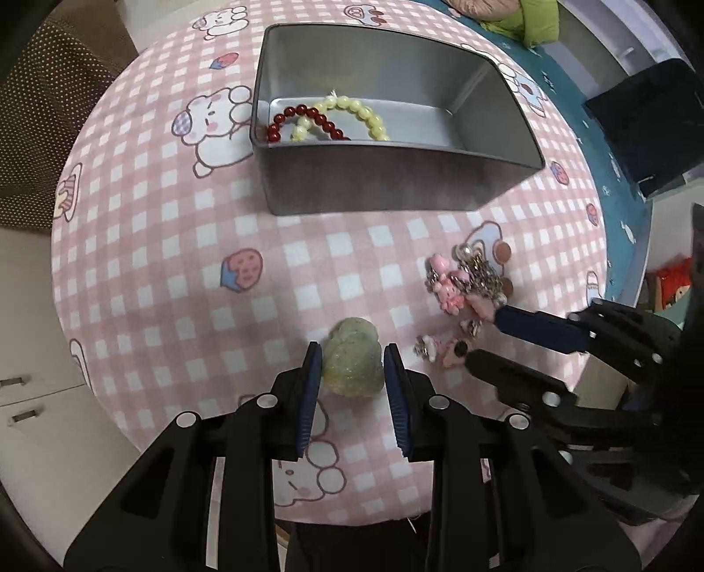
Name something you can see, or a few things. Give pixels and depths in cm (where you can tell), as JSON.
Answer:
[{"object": "pale yellow bead bracelet", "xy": [357, 111]}, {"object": "dark red bead bracelet", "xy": [323, 119]}, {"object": "grey rectangular metal tin", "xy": [396, 184], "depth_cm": 12.2}]

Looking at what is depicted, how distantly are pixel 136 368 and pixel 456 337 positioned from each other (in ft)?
0.65

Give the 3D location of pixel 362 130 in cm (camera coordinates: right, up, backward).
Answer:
(0.6, 10.2, -15.9)

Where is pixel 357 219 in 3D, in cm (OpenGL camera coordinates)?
(0.2, 3.7, -15.2)

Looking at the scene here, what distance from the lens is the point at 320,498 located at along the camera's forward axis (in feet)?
0.42

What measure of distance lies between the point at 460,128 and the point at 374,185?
0.384 feet

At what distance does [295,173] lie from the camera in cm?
10.0

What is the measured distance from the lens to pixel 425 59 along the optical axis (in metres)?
0.12

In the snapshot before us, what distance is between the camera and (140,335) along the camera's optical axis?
0.12 metres

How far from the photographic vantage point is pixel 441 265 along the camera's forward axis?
155mm

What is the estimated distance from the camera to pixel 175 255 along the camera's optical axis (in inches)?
5.11

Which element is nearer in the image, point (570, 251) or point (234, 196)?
point (234, 196)

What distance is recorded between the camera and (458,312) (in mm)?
158

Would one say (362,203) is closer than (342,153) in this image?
No

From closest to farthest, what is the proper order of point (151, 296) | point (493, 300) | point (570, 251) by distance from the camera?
1. point (151, 296)
2. point (493, 300)
3. point (570, 251)

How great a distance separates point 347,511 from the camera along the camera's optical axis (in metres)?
0.13

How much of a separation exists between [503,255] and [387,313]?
97 millimetres

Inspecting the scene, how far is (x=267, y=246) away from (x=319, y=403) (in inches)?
3.55
